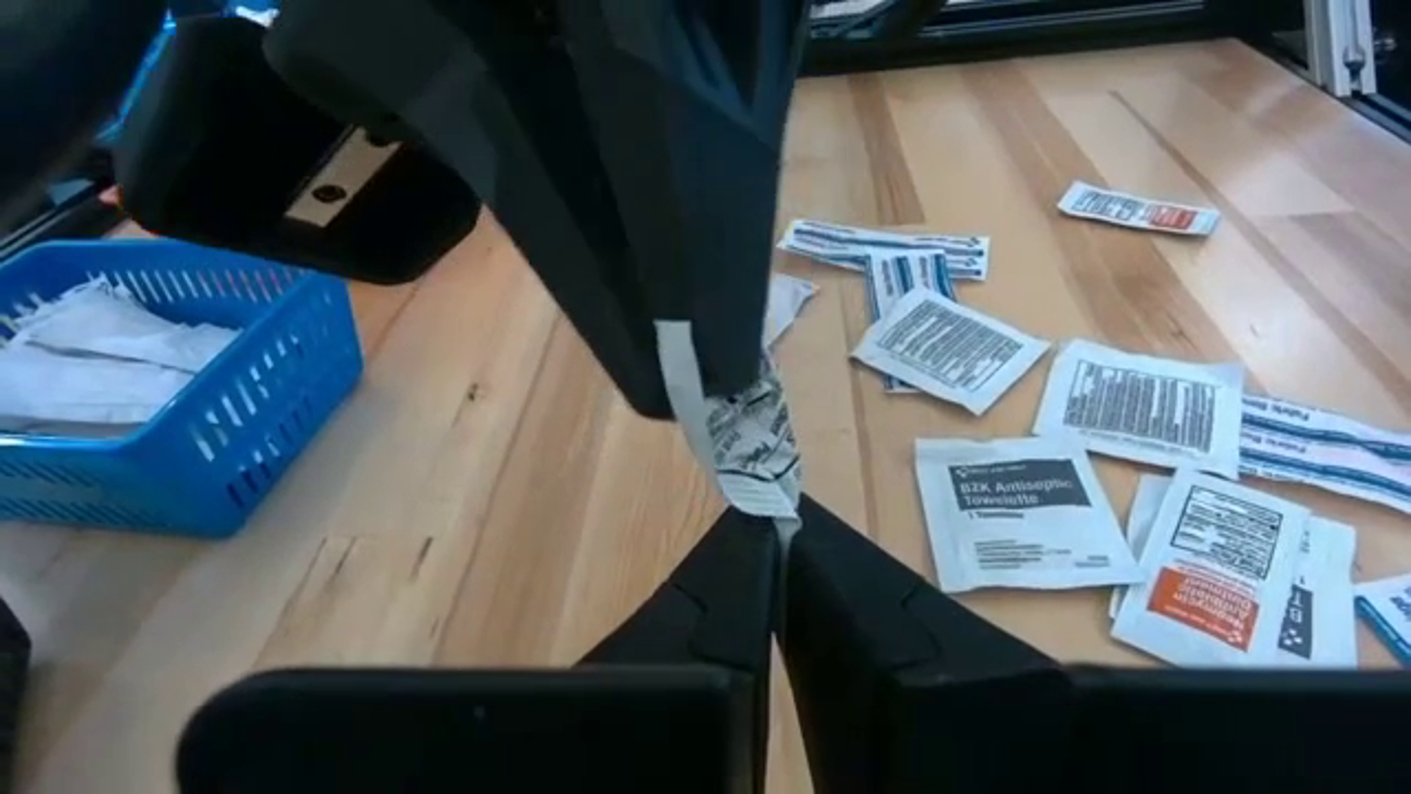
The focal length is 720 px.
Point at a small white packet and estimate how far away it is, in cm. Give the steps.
Pixel: (1021, 521)
Endpoints: (927, 516), (1112, 509)
Size in the image = √((1112 - 927)² + (516 - 509)²) = 185 px
True size ≈ 5.3 cm
Distance from the camera = focal length × true size / size in the image = 720 × 5.3 / 185 = 20.6 cm
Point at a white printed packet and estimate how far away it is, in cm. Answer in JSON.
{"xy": [1149, 409], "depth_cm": 23.3}
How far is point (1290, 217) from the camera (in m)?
0.311
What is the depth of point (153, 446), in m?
0.206
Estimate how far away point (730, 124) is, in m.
0.090
